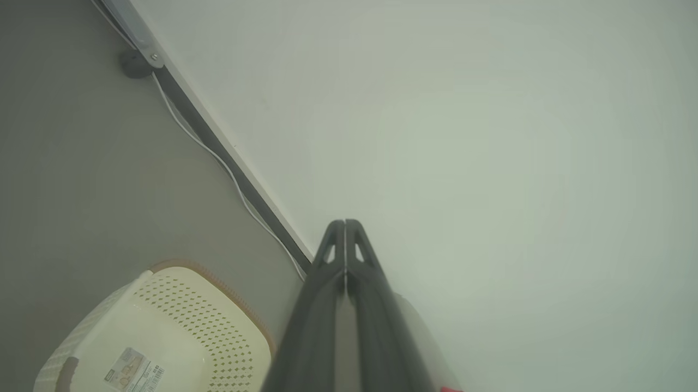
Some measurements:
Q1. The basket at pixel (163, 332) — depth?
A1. approx. 45.7 cm

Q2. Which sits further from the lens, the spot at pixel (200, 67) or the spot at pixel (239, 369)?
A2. the spot at pixel (200, 67)

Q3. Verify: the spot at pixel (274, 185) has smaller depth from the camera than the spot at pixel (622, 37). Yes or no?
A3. no

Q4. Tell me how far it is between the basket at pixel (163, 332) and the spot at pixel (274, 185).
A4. approx. 44.6 cm

